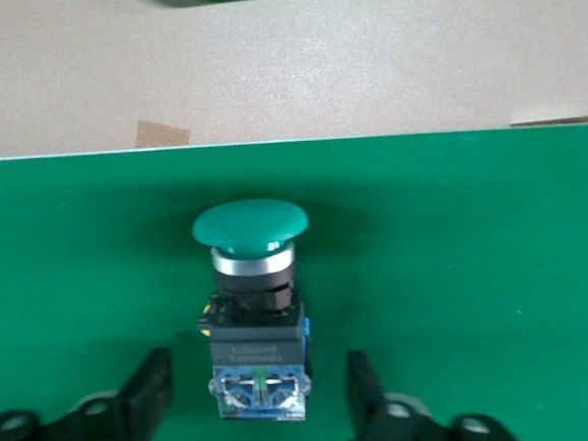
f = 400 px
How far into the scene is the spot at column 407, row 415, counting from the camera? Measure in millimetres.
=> It's roughly 108 mm from the lens.
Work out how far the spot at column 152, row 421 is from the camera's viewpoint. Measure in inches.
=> Approximately 5.2 in.
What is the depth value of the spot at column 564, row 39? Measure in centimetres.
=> The spot at column 564, row 39 sits about 20.3 cm away.
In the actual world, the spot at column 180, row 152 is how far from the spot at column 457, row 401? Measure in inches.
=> About 6.1 in apart.
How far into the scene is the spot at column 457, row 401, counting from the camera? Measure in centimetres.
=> Depth: 16.7 cm.
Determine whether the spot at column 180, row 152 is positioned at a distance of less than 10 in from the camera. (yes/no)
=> yes
